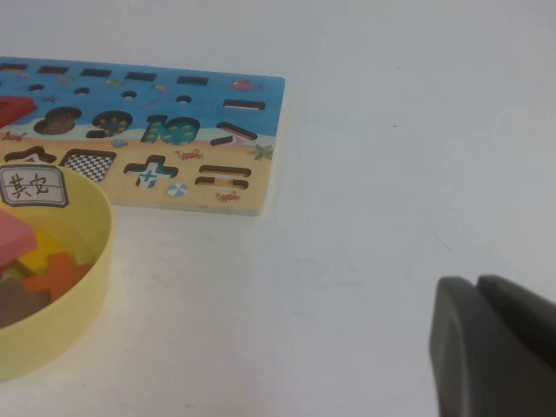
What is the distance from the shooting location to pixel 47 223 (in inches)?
11.45

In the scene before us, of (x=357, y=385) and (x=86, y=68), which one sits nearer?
(x=357, y=385)

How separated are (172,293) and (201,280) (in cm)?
1.7

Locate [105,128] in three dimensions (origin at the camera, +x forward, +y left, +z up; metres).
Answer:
(0.383, 0.120, 0.063)

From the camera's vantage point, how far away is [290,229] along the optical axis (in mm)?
313

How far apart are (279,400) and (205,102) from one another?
25.7 centimetres

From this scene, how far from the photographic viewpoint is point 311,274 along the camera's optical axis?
28.7 cm

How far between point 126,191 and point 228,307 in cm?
11.3

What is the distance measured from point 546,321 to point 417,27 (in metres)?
0.52

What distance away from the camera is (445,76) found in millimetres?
471

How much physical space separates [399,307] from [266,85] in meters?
0.24

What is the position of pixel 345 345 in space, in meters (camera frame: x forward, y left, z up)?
(0.253, -0.036, -0.063)

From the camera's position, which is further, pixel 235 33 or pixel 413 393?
pixel 235 33

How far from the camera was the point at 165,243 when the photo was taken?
30.2 cm

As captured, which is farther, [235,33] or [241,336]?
[235,33]

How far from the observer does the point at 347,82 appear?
458 mm

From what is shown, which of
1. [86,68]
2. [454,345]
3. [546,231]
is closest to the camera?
[454,345]

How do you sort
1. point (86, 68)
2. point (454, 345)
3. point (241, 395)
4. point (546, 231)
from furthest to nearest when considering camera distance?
point (86, 68) > point (546, 231) > point (241, 395) > point (454, 345)

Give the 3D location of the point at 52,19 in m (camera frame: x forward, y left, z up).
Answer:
(0.553, 0.228, 0.204)

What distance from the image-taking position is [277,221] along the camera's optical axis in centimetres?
31.8

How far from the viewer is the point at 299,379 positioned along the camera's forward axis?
23.9 cm

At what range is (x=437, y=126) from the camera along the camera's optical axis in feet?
1.33

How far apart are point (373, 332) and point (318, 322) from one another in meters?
0.03
